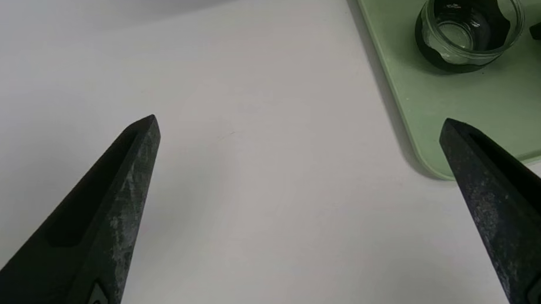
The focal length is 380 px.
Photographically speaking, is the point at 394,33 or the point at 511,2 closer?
the point at 511,2

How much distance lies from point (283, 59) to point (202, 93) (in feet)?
0.265

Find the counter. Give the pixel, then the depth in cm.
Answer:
(249, 192), 32.0 cm

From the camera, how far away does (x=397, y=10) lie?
13.84 inches

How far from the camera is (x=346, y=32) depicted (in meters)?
0.351

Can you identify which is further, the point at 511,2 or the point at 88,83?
the point at 88,83

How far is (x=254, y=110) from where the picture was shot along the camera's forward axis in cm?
33.6

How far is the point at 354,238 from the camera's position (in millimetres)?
309

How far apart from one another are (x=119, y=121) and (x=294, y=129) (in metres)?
0.157

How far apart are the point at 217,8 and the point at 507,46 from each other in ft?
0.828

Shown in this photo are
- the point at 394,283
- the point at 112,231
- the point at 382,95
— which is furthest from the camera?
the point at 382,95

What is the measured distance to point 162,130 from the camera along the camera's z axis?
0.335 m

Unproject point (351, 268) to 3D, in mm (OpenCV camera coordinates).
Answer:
(65, 93, 304)

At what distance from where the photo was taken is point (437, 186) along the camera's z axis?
1.038 feet

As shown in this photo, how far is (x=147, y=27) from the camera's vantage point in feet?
1.179

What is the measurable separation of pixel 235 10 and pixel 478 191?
309 millimetres

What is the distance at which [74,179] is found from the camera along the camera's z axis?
1.077ft

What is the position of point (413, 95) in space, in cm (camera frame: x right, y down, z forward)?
(12.6, -5.0, 33.2)
